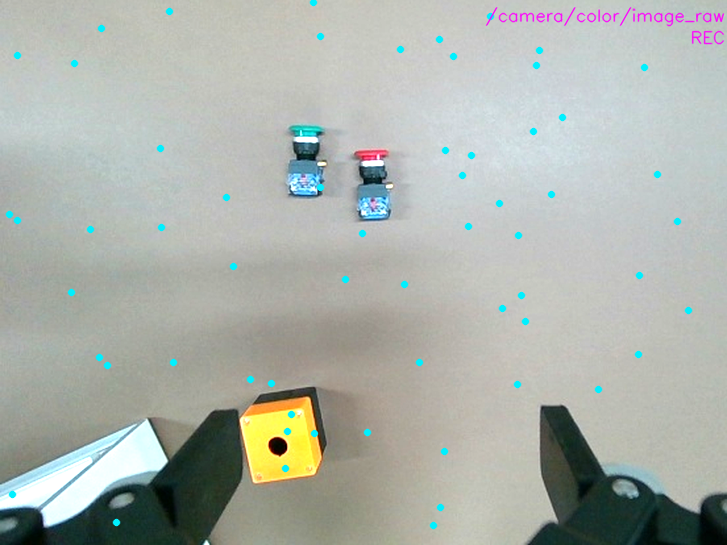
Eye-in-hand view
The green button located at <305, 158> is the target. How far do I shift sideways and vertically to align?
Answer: Left by 11.9 centimeters / up by 9.3 centimeters.
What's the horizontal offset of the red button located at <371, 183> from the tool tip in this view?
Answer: Left by 4.4 centimeters.
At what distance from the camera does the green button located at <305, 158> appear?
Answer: 57.0 centimeters.
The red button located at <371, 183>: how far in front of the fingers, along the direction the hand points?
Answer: 41.9 centimeters.
